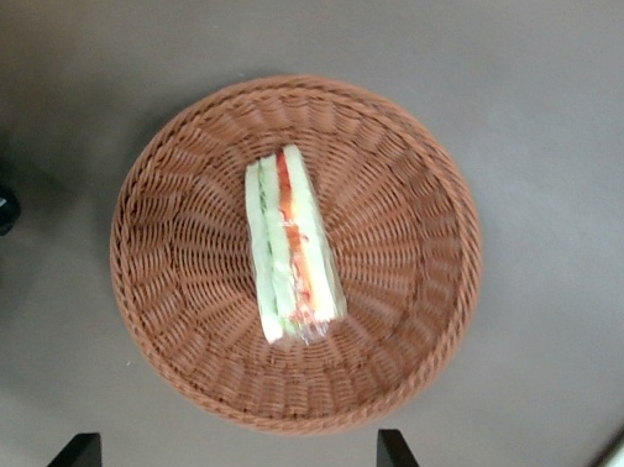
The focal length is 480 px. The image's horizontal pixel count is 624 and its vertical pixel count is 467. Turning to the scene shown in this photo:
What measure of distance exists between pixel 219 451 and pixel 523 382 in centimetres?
30.7

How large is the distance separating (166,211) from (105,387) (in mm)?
198

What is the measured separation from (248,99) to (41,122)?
7.81 inches

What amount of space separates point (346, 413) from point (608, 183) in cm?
29.8

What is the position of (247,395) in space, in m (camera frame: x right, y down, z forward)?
(-0.057, 0.145, 0.421)

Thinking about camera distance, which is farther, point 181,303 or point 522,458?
point 522,458

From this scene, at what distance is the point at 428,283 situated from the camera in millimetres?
408

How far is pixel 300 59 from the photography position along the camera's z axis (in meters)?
0.40

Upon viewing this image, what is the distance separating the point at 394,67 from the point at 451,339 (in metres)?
0.23

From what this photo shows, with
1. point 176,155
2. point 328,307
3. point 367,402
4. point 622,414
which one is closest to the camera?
point 328,307

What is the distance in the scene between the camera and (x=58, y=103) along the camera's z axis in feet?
1.34

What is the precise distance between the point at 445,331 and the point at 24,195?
38.5 cm

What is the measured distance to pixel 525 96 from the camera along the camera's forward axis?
39.7cm

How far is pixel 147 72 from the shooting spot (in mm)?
400

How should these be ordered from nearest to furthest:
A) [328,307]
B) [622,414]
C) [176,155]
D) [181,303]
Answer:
[328,307]
[176,155]
[181,303]
[622,414]

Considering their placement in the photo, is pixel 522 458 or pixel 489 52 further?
pixel 522 458

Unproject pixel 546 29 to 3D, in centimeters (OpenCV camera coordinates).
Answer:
(18.7, -16.3, 38.6)

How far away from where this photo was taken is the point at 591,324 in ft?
1.44

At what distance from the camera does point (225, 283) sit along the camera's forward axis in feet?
1.39

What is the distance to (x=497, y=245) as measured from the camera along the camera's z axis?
42.4 centimetres

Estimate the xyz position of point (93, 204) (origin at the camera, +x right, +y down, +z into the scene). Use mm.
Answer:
(-195, -26, 426)

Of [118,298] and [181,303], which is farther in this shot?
[181,303]

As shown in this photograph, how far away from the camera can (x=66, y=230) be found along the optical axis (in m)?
0.43
